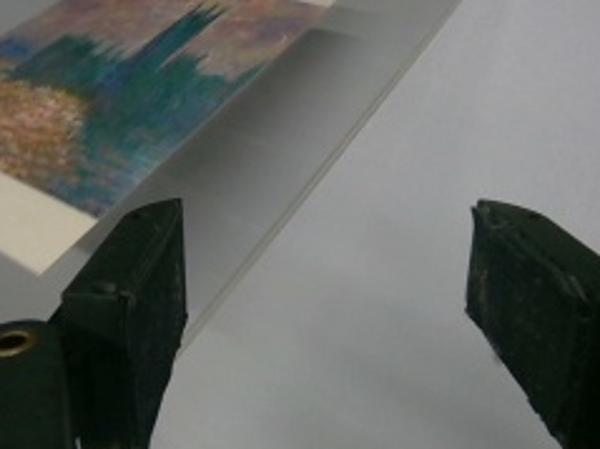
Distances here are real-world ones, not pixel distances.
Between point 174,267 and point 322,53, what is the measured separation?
0.645 ft

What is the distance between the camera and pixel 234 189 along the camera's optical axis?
22.4 cm

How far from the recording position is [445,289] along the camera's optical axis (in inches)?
7.27

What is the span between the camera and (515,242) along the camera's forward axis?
0.084m

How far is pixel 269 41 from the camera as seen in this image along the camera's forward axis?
0.698 feet

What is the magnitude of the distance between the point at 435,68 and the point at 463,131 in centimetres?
3.9

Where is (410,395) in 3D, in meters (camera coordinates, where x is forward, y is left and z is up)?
(0.168, -0.033, -0.052)

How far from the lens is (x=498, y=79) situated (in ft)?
0.758

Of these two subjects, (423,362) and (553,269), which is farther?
(423,362)

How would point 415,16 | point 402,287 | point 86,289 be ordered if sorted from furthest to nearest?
point 415,16 → point 402,287 → point 86,289

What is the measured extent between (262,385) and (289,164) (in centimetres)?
9.1

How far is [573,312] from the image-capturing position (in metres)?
0.071

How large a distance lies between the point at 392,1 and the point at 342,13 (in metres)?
0.026

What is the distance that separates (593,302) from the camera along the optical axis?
0.225ft

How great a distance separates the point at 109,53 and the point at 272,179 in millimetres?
85

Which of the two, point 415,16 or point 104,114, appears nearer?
point 104,114

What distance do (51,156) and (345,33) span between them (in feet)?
0.503

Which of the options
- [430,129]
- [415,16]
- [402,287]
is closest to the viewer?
[402,287]

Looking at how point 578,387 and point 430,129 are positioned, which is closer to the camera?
point 578,387

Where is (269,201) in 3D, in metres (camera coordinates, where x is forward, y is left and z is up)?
(0.217, 0.012, 0.009)

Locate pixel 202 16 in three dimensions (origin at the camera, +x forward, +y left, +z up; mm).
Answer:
(234, 43, 91)

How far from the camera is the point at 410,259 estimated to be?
0.193 metres

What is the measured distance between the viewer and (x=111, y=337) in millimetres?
68
